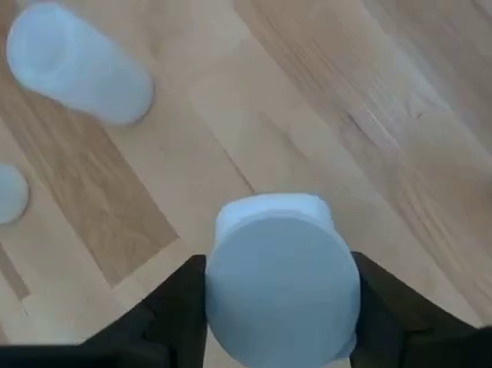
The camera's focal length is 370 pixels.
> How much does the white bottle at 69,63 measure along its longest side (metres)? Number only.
0.064
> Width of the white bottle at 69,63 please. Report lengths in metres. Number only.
0.031
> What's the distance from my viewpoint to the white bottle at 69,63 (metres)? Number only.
0.132
